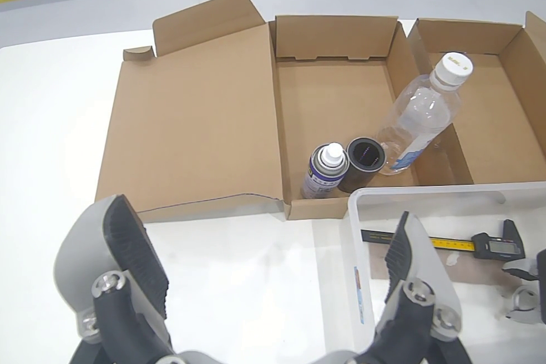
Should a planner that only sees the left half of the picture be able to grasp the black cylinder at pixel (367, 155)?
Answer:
no
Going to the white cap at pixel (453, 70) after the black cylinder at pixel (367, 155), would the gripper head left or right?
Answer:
right
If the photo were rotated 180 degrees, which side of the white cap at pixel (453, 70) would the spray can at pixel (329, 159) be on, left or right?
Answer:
right
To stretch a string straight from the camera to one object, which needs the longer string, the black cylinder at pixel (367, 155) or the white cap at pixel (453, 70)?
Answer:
the black cylinder
